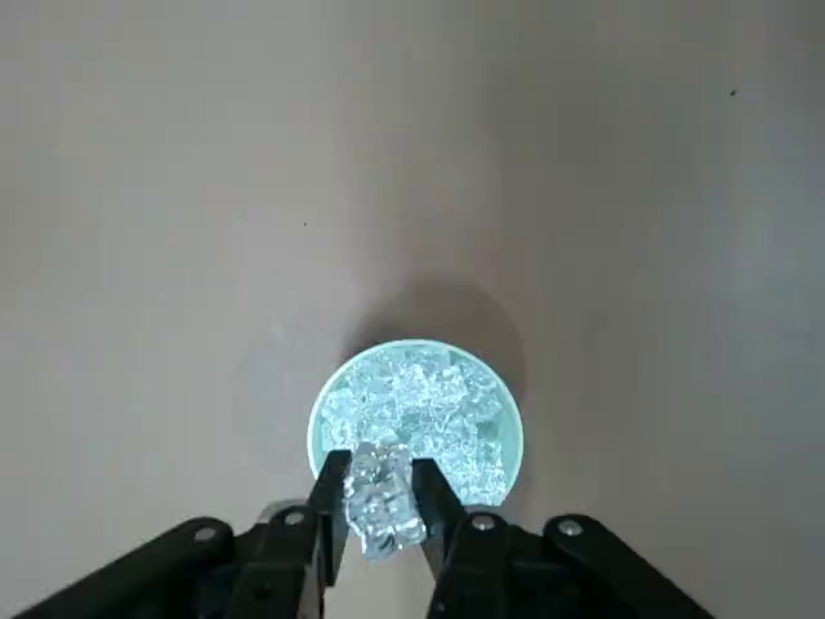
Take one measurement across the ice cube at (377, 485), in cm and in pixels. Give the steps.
Actual size ≈ 3.0 cm
Opposite edges: (369, 443), (391, 553)
Size in pixels = √((391 − 369)² + (553 − 443)²) = 112 px
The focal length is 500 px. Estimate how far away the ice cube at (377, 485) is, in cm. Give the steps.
Distance = focal length × actual size ÷ size in pixels = 500 × 3.0 ÷ 112 = 13.4 cm
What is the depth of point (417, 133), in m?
0.334
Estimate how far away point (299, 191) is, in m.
0.339
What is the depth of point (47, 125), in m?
0.332
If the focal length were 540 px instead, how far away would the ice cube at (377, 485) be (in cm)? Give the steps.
Distance = focal length × actual size ÷ size in pixels = 540 × 3.0 ÷ 112 = 14.5 cm
